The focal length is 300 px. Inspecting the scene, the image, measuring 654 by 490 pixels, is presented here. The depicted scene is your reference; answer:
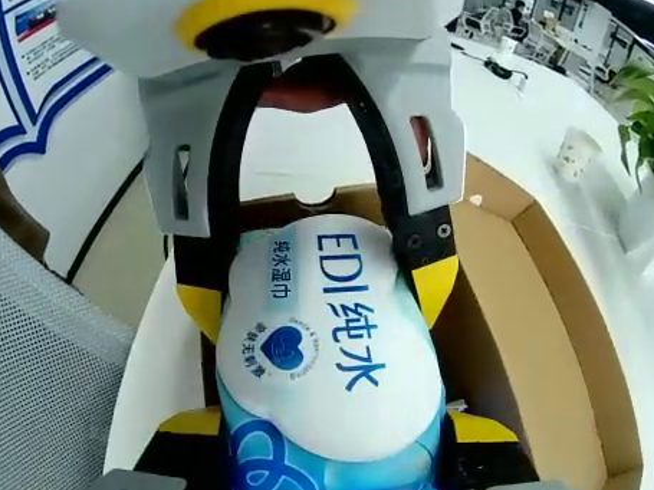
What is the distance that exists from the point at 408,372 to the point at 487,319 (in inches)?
3.55

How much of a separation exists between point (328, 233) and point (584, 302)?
249 mm

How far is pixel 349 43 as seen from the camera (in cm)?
7.1

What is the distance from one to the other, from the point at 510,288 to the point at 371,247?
13.5 centimetres

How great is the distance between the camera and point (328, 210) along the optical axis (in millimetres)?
216

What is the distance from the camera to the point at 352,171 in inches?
14.26

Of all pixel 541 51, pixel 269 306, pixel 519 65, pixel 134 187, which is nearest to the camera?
pixel 269 306

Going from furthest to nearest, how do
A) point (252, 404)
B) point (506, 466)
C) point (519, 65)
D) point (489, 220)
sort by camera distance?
point (519, 65), point (489, 220), point (252, 404), point (506, 466)

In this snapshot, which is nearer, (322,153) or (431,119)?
(431,119)

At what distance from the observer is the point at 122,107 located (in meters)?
1.336

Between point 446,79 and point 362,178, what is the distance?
276mm

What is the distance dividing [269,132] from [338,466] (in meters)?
0.429

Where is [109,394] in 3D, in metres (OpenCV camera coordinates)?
(-0.209, 0.135, 0.208)

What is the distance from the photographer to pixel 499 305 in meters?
0.167

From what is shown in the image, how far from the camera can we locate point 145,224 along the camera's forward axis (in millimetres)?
1389

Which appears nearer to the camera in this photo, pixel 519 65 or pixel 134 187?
pixel 519 65

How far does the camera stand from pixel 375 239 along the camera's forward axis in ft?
0.427

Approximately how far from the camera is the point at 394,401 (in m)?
0.081

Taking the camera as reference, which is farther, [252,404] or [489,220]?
[489,220]

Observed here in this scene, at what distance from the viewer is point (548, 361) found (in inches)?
6.37

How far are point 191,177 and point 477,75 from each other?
2.789ft

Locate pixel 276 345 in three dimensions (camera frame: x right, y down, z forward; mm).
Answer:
(-16, 32, 93)

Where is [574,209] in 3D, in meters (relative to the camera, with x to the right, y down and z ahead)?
(0.369, -0.065, 0.343)
